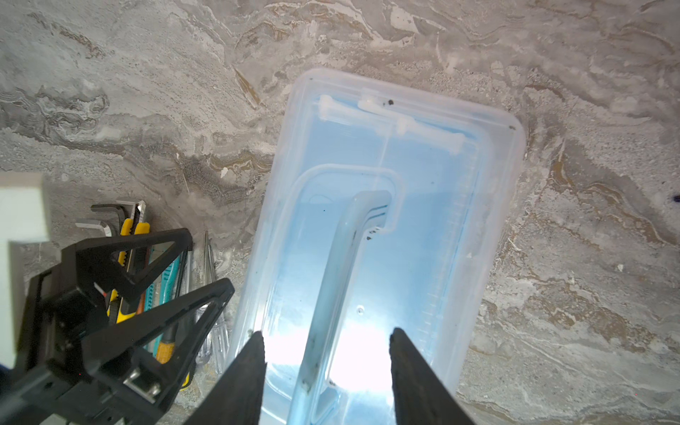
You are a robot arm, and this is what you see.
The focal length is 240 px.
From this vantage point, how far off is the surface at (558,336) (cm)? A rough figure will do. 24
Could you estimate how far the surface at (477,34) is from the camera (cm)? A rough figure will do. 25
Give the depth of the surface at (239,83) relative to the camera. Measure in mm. 278
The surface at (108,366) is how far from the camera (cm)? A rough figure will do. 12
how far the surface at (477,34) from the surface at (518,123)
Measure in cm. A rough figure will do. 10
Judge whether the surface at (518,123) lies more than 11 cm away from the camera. yes
